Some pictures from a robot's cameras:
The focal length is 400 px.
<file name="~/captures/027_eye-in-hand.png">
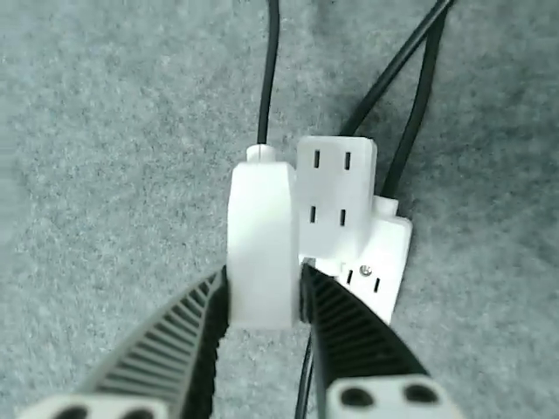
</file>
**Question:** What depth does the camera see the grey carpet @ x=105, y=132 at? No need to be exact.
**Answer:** about 263 millimeters

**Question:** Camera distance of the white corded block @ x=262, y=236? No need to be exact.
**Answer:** about 126 millimeters

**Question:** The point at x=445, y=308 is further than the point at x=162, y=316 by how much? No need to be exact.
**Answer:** about 94 millimeters

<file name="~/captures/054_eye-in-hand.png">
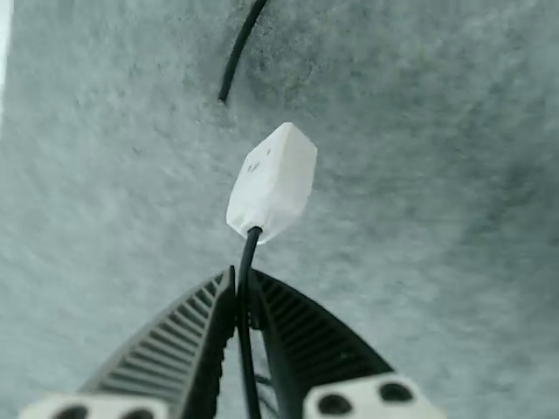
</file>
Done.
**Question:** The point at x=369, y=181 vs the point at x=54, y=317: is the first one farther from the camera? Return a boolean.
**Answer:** false

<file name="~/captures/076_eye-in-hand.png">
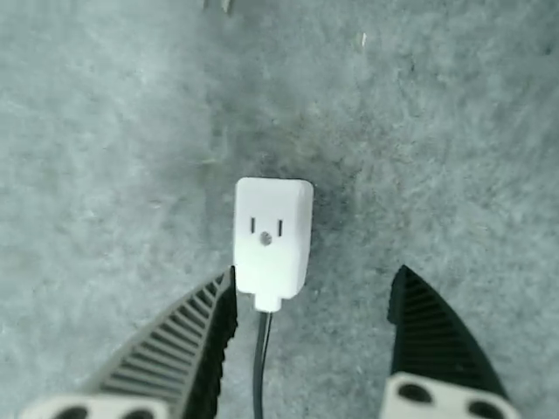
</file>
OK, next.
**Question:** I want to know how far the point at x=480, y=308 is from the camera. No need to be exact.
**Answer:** about 158 millimeters

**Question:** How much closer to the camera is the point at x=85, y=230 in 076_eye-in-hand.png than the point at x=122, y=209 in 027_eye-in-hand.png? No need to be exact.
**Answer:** 77 millimeters

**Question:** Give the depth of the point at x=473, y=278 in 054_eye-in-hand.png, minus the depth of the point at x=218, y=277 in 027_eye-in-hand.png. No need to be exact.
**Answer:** 100 millimeters

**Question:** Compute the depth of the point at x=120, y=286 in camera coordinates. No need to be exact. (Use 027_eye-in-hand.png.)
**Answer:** about 288 millimeters

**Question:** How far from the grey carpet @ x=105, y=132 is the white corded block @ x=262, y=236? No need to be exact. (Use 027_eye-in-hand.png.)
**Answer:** about 184 millimeters

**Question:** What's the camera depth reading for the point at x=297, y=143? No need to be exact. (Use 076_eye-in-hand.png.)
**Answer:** about 164 millimeters

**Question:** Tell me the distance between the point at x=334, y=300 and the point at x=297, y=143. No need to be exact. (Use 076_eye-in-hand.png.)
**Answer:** about 68 millimeters

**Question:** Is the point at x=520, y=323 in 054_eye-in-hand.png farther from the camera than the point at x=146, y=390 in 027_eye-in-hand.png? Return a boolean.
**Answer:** true

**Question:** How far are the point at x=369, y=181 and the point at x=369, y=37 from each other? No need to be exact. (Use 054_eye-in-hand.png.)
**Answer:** about 74 millimeters

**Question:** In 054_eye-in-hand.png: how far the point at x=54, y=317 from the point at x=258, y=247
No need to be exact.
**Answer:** about 182 millimeters

